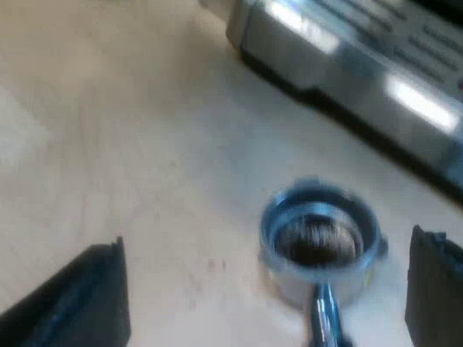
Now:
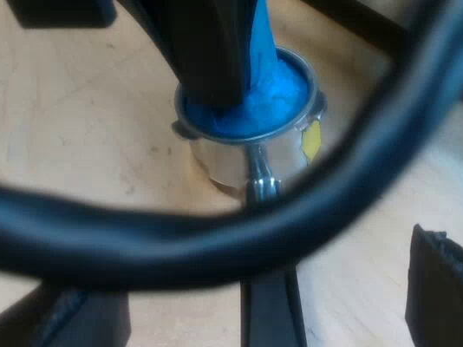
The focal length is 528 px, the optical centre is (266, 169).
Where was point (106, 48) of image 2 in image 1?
[169, 164]
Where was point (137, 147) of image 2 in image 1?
[197, 263]
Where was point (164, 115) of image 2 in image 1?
[219, 232]
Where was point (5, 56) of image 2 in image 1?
[84, 171]
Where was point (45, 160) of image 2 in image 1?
hidden
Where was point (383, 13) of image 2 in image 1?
[411, 149]
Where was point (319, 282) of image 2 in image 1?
out of view
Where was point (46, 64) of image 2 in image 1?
[119, 179]
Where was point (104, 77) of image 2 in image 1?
[168, 193]
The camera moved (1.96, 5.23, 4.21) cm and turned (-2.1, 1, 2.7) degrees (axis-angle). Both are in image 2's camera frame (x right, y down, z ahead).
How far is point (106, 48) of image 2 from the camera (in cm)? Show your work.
In image 1: (169, 164)
Lens distortion: small
Corrected for the turn = (169, 164) rotated by (2.1, -1, -2.7) degrees = (159, 149)
Disparity in y = 149 − 48 = 101 px
Pixels from centre = 149 − 169 = -20 px
Depth = (focal length × move down − pixels from centre × move ahead) ÷ disparity = (528 × 5.23 − (-20) × 4.21) ÷ 101 = (2761.44 − (-84.2)) ÷ 101 = 2845.64 ÷ 101 = 28.2 cm
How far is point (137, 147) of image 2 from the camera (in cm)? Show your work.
In image 1: (197, 263)
Lens distortion: small
Corrected for the turn = (197, 263) rotated by (2.1, -1, -2.7) degrees = (192, 247)
Disparity in y = 247 − 147 = 100 px
Pixels from centre = 247 − 169 = 78 px
Depth = (focal length × move down − pixels from centre × move ahead) ÷ disparity = (528 × 5.23 − 78 × 4.21) ÷ 100 = (2761.44 − 328.38) ÷ 100 = 2433.06 ÷ 100 = 24.3 cm
